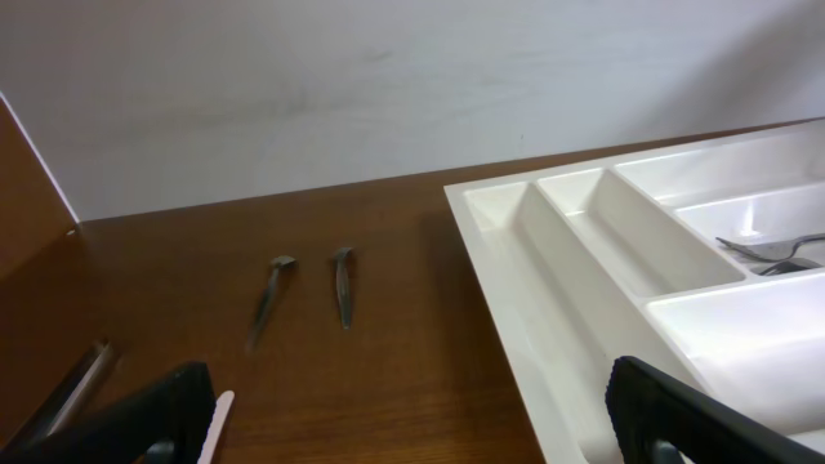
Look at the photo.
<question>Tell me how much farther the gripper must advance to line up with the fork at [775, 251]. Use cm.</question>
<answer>about 24.4 cm</answer>
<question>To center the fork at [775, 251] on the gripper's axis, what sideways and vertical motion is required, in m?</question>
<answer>0.312 m right, 0.100 m down</answer>
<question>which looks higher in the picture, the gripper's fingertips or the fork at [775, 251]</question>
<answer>the fork at [775, 251]</answer>
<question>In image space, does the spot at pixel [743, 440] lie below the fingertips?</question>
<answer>yes</answer>
